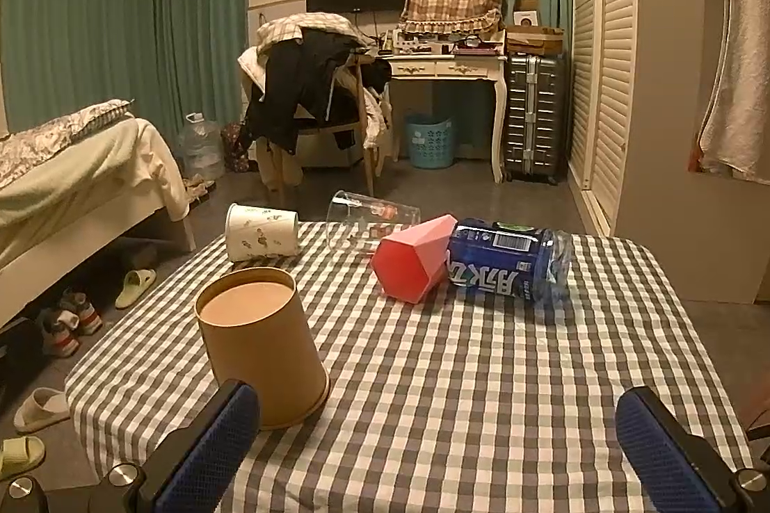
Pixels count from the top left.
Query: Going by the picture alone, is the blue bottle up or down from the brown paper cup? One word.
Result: Up
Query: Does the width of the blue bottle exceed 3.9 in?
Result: No
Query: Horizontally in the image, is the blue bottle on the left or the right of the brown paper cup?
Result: Right
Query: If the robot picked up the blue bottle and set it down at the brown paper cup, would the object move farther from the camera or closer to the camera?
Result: Closer
